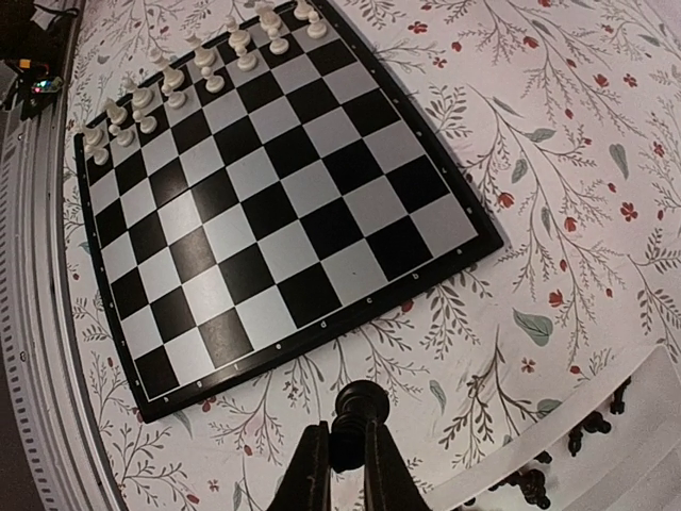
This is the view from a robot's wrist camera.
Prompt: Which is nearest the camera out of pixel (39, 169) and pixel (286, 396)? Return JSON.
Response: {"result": "pixel (286, 396)"}

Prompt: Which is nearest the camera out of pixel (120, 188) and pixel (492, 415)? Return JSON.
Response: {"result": "pixel (492, 415)"}

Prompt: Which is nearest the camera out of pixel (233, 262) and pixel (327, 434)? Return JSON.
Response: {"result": "pixel (327, 434)"}

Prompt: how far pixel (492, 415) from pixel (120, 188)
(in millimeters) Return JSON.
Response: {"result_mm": 328}

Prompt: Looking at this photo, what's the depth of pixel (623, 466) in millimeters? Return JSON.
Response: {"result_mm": 178}

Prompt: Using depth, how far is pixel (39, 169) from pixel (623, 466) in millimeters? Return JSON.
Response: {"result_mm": 615}

